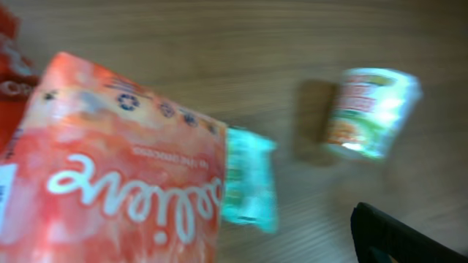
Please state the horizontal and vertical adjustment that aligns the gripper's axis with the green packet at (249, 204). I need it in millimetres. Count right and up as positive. +16, -102
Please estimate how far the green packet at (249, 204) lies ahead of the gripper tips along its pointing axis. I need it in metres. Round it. 0.12
